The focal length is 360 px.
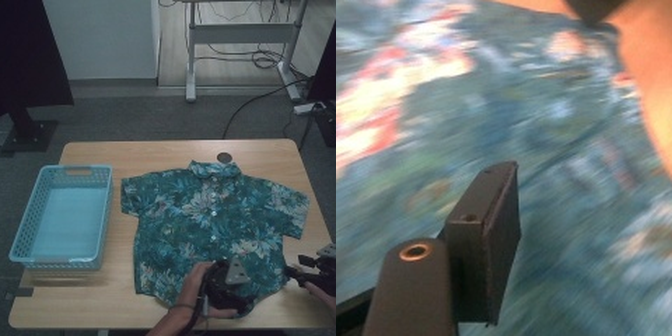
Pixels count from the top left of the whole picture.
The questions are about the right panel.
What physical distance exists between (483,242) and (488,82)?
131 mm

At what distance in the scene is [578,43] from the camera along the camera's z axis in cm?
19.9

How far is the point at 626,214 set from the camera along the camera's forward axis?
142mm

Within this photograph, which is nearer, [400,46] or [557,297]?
[557,297]

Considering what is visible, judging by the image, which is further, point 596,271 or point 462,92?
point 462,92

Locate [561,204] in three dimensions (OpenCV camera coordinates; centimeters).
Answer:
(2.5, 1.6, 14.8)

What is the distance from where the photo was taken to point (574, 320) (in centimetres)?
12.3

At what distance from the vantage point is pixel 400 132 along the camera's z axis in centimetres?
17.7

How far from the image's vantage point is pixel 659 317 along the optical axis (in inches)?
4.69

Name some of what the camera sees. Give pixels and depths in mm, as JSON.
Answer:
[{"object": "blurred shirt", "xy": [431, 141], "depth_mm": 173}]

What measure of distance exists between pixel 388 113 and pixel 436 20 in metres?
0.071

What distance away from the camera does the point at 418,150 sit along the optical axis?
0.560 ft

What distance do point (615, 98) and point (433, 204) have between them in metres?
0.102

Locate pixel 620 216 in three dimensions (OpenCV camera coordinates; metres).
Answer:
(0.049, 0.020, 0.142)

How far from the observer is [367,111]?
0.186 m

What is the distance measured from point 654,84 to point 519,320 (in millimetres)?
134

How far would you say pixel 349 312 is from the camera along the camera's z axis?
0.070 m

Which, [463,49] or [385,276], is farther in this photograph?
[463,49]
